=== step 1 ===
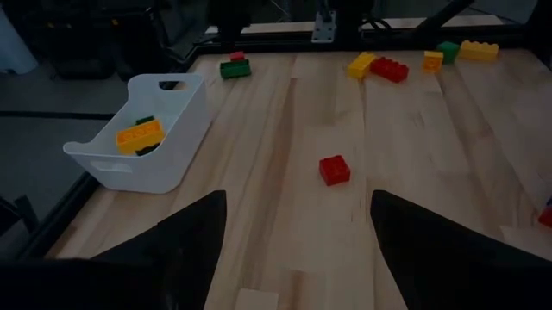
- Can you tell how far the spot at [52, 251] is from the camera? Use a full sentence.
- Looking through the camera, the spot at [52, 251] is about 34.6 cm away.
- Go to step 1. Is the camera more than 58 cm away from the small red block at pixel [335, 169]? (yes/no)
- No.
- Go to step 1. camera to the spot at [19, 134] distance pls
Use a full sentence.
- The distance from the camera to the spot at [19, 134] is 206.8 cm.
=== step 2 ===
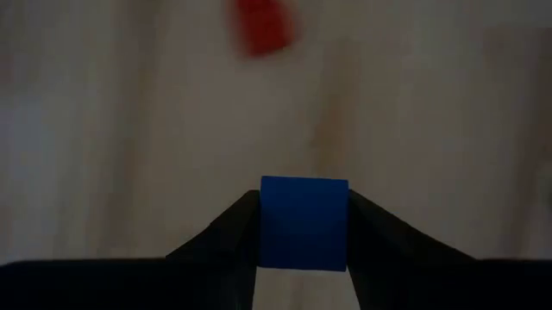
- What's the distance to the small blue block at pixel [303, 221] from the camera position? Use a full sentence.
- Looking through the camera, the small blue block at pixel [303, 221] is about 9.2 cm away.
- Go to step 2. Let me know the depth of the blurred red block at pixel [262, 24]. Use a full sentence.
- From where the picture was taken, the blurred red block at pixel [262, 24] is about 15.8 cm away.
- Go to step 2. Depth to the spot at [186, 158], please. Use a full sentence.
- The spot at [186, 158] lies at roughly 18.5 cm from the camera.
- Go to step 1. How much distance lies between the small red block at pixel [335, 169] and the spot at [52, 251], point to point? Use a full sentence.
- A straight line from the small red block at pixel [335, 169] to the spot at [52, 251] would be 37.1 cm long.
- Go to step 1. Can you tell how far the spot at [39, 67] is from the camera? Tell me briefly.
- The spot at [39, 67] sits 288.7 cm from the camera.
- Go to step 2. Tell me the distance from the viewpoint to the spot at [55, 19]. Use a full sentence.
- In camera coordinates, the spot at [55, 19] has a depth of 18.8 cm.
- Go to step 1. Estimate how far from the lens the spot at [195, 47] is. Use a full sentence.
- Seen from the camera, the spot at [195, 47] lies at a depth of 70.0 cm.
